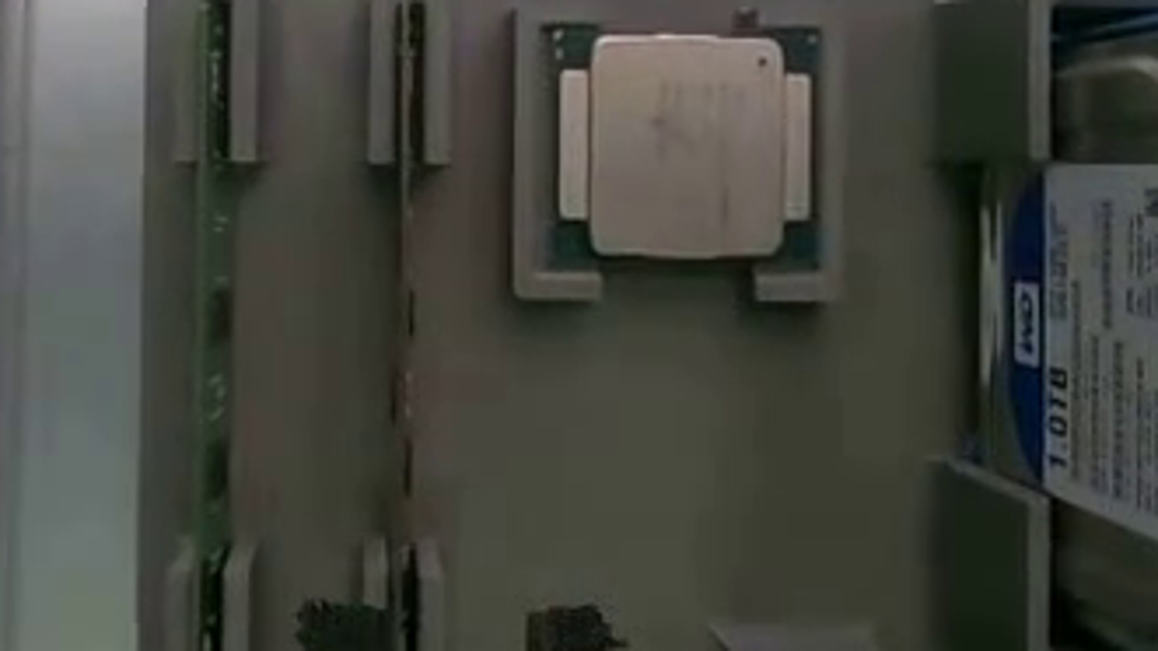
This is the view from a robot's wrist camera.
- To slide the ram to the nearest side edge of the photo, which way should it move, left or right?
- left
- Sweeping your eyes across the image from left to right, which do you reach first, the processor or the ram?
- the ram
